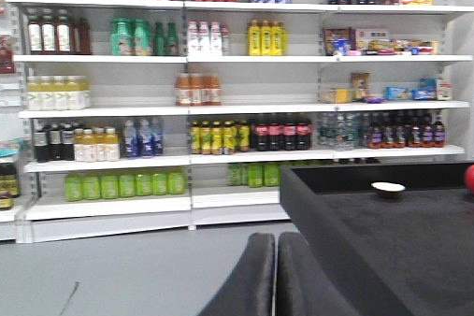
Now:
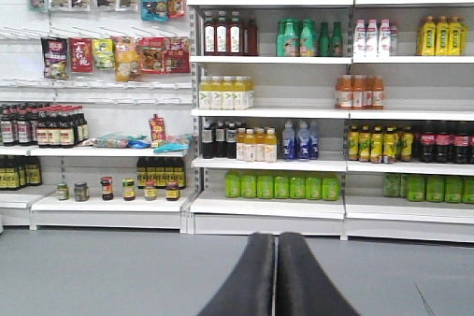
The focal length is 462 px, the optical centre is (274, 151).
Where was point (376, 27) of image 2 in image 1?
[207, 29]
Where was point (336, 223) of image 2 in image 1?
[184, 215]
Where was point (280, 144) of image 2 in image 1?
[122, 143]
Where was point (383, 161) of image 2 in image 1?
[224, 152]
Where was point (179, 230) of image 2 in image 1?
[14, 240]
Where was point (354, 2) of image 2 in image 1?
[184, 4]
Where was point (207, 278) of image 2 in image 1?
[49, 283]
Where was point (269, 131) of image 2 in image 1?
[109, 130]
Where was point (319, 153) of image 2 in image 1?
[163, 150]
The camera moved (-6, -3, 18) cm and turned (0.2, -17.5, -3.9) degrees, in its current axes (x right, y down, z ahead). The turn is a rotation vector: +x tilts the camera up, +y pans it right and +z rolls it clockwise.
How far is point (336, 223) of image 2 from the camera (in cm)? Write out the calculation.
Same point in image 1: (184, 215)
Lens distortion: small
Without the rotation = (184, 215) rotated by (-0.2, 17.5, 3.9) degrees = (322, 214)
Disparity in x = 322 − 336 = -14 px
Pixels from centre = 322 − 274 = 48 px
Depth = (focal length × move right − pixels from centre × move ahead) ÷ disparity = (462 × (-6) − 48 × 18) ÷ (-14) = (-2772 − 864) ÷ (-14) = -3636 ÷ (-14) = 259.7 cm
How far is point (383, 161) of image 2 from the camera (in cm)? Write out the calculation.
Same point in image 1: (224, 152)
Lens distortion: small
Without the rotation = (224, 152) rotated by (-0.2, 17.5, 3.9) degrees = (366, 155)
Disparity in x = 366 − 383 = -17 px
Pixels from centre = 366 − 274 = 92 px
Depth = (focal length × move right − pixels from centre × move ahead) ÷ disparity = (462 × (-6) − 92 × 18) ÷ (-17) = (-2772 − 1656) ÷ (-17) = -4428 ÷ (-17) = 260.5 cm
